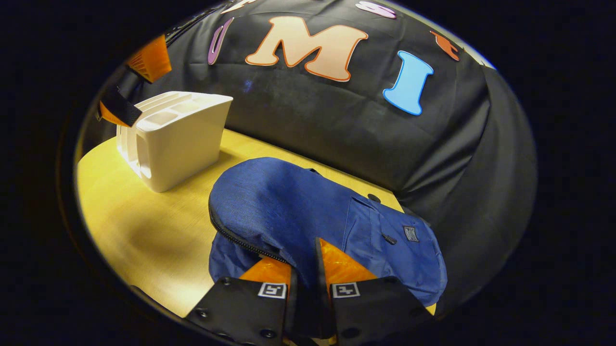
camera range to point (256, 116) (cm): 47.7
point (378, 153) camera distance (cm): 45.7
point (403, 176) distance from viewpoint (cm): 48.0
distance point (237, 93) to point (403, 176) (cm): 68.7
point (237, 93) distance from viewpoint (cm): 43.3
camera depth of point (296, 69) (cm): 35.5
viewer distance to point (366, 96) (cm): 36.7
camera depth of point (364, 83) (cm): 34.4
